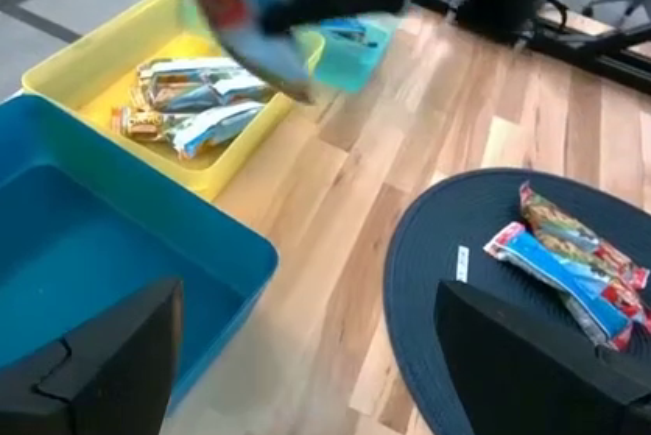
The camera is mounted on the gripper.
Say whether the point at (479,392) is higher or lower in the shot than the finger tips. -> In the shot, the point at (479,392) appears lower than the finger tips.
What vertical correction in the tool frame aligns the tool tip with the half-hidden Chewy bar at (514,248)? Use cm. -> It's 12.6 centimetres down in the gripper's frame.
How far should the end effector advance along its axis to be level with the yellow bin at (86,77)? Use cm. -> Roughly 39.8 centimetres ahead of the tips.
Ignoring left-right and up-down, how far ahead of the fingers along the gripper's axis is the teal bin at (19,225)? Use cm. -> About 27.9 centimetres.
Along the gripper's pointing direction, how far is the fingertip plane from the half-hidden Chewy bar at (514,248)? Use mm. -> Close to 319 millimetres.
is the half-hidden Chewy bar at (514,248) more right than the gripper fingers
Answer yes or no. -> Yes
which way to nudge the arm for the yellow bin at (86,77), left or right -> Left, I think.
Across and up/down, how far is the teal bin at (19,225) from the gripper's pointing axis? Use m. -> It's 0.216 metres left and 0.089 metres down.
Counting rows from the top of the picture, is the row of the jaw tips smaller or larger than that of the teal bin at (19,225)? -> The row number is larger for the jaw tips.
